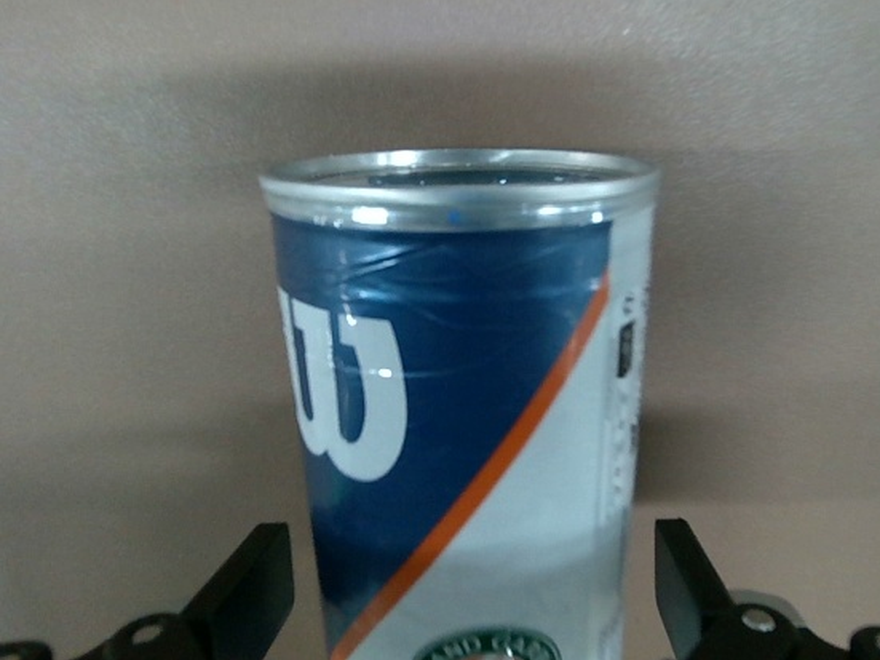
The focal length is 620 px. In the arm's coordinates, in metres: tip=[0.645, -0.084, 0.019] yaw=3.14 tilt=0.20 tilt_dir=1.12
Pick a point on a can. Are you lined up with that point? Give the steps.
Can: pixel (463, 291)
Going straight down, the gripper lands at: (484, 483)
Offset right in the picture ~ 0.008 m (measured parallel to the ground, though from here the point appears left of the landing spot)
Offset up in the picture ~ 0.079 m
Picture right, in the arm's axes = (cos(yaw), sin(yaw)) = (cos(3.14), sin(3.14)) = (-1.000, 0.002)
Picture up, in the arm's axes = (-sin(yaw), cos(yaw)) = (-0.002, -1.000)
Move = offset right * picture right + offset up * picture up = 0.008 * (-1.000, 0.002) + 0.079 * (-0.002, -1.000) = (-0.008, -0.079) m
Target = tip + move = (0.645, -0.084) + (-0.008, -0.079) = (0.637, -0.163) m
Length of the move = sqrt((-0.008)**2 + (-0.079)**2) = 0.079 m
Lined up (within 0.02 m)? 0.079 >= 0.02, so no
